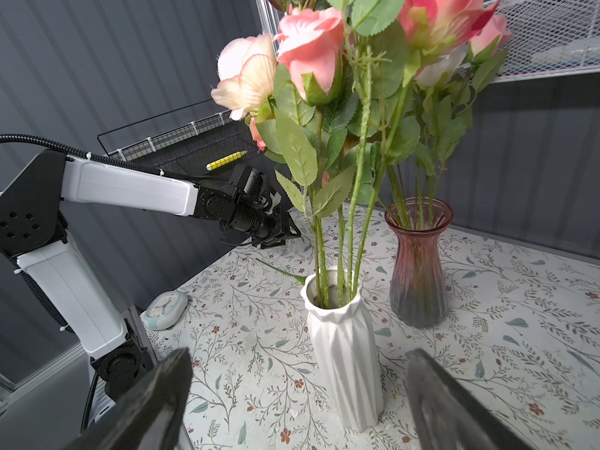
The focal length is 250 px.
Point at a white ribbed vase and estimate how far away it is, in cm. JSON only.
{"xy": [346, 350], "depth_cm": 28.2}
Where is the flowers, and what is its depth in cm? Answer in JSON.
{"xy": [311, 47], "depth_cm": 17.1}
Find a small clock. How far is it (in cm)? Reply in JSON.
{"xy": [165, 309], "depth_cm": 65.2}
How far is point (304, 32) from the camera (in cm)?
17.1
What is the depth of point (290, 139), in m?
0.23
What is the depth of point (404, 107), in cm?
21.7
